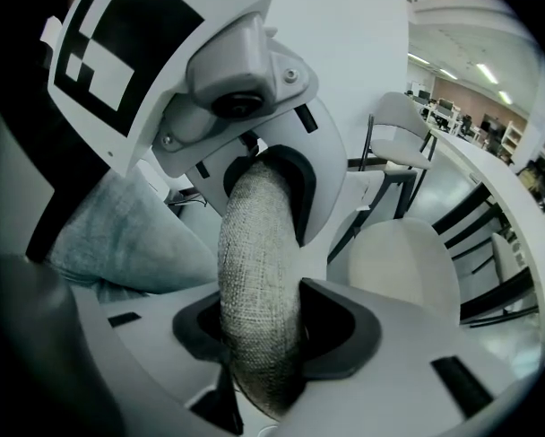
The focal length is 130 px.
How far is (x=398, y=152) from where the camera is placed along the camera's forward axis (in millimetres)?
643

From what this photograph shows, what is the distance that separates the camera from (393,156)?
2.056ft

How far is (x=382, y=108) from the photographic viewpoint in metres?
0.626

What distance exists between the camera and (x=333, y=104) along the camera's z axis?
2.595 feet

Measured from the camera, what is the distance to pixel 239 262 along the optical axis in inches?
2.63

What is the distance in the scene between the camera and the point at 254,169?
0.286 ft

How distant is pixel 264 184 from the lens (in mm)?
87

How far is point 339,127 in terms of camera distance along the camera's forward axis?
955 mm
